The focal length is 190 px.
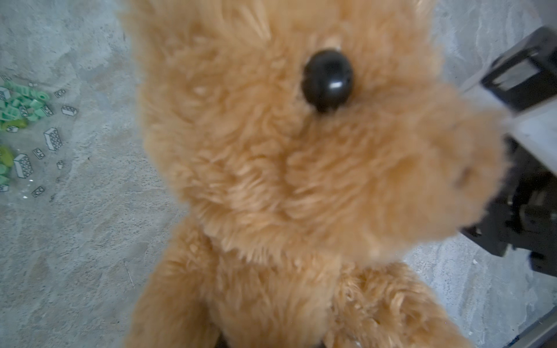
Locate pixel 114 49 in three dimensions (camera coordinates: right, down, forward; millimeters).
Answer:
(-165, -137, 208)

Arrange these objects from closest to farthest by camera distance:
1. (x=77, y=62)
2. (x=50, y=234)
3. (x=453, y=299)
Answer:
(x=50, y=234) → (x=77, y=62) → (x=453, y=299)

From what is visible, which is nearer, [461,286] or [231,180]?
[231,180]

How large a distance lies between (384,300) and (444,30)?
0.449m

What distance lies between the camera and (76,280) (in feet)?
0.560

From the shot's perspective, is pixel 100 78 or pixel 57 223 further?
pixel 100 78

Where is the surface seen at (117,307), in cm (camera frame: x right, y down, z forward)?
(-13.5, 10.2, 17.4)

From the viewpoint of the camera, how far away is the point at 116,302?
0.174m

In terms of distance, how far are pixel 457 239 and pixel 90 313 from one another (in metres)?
0.426

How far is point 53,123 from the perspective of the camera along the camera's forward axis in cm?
18.5

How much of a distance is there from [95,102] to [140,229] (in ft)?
0.425

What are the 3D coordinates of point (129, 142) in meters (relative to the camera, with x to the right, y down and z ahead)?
(-0.141, -0.041, 0.197)

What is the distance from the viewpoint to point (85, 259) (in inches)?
6.86

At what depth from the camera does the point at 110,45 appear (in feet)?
0.683

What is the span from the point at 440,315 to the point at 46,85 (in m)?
0.335

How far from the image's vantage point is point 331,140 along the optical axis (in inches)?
2.00

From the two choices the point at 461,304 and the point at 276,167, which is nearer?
the point at 276,167

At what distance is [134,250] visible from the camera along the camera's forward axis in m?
0.183

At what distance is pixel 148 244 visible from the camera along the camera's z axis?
0.612ft

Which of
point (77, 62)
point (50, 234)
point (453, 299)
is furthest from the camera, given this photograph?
point (453, 299)

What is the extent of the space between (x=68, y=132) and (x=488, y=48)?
2.040 ft

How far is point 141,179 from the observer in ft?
0.637

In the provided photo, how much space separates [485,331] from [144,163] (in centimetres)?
45.6
